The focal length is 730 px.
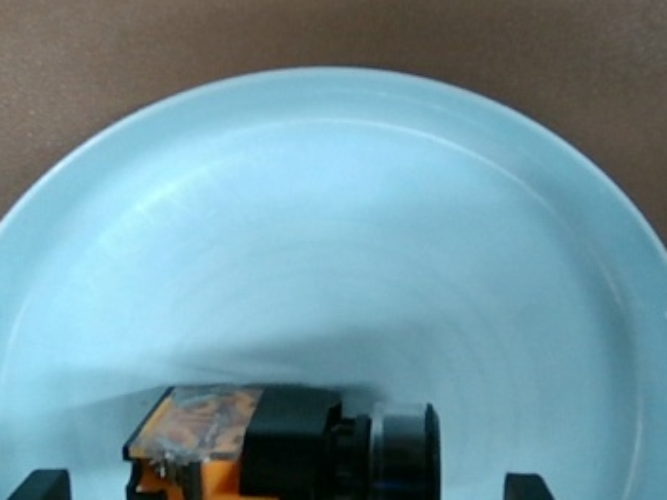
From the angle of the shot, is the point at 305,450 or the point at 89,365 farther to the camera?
the point at 89,365

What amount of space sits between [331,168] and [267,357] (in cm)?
5.0

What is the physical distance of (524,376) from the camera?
0.19m

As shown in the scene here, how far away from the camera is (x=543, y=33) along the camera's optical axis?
173mm

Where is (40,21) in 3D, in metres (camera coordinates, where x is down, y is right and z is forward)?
(-0.053, -0.068, 0.167)

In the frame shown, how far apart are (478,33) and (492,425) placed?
98mm

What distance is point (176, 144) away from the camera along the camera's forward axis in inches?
6.41

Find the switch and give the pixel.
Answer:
[280, 474]

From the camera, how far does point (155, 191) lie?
16.7 centimetres

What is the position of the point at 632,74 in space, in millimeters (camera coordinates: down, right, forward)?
(-43, 72, 177)

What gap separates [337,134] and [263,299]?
44mm

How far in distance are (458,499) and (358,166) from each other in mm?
92

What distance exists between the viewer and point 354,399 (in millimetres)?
187

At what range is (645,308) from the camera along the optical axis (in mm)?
176

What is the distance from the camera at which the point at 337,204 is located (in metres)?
0.17

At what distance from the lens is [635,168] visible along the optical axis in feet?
0.60

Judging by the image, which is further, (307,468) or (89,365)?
(89,365)

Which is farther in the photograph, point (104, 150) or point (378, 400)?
point (378, 400)
